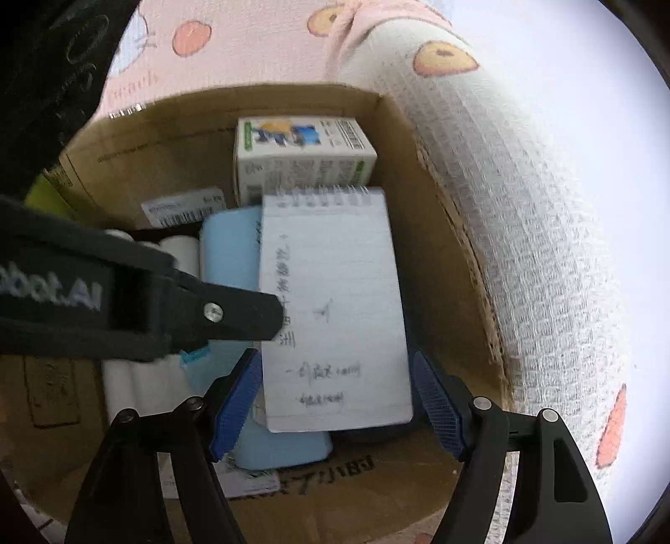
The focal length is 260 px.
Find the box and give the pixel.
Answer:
(452, 268)

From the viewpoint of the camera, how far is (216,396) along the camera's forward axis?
0.260 feet

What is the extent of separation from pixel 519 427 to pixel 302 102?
0.799ft

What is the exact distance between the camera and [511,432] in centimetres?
6.1

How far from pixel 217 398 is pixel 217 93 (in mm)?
201

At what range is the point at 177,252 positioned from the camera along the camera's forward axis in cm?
24.5

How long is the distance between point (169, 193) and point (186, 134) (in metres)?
0.076

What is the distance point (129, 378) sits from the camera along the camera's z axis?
0.169 metres

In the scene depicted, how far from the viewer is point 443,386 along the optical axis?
0.086 meters

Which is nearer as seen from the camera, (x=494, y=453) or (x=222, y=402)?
(x=494, y=453)

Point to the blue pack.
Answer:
[228, 251]

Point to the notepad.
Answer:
(335, 306)

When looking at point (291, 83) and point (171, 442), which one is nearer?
point (171, 442)

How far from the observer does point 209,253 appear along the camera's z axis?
17.6cm

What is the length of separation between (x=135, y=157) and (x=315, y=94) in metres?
0.169

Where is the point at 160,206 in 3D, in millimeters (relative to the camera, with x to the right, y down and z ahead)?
(-192, -82, 225)

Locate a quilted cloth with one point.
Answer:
[524, 201]

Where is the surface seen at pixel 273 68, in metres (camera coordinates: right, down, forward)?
(-0.103, -0.342, 0.301)

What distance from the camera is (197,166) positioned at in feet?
0.653

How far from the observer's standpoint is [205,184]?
0.732ft

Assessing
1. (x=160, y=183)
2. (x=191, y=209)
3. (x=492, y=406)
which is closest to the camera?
(x=492, y=406)

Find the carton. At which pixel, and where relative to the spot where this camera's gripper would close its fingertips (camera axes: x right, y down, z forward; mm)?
[302,155], offset (-26, -125, 37)
